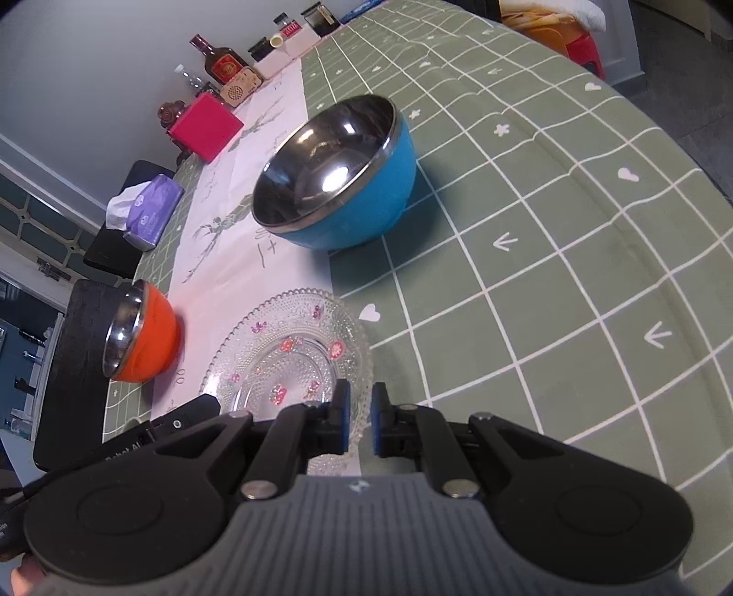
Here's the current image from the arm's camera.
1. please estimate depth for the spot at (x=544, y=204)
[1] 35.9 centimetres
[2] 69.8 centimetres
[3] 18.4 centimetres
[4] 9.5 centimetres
3
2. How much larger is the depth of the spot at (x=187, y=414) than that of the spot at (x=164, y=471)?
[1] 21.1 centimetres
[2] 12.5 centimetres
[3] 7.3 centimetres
2
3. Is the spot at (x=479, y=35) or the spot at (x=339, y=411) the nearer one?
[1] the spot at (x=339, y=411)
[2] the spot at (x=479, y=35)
1
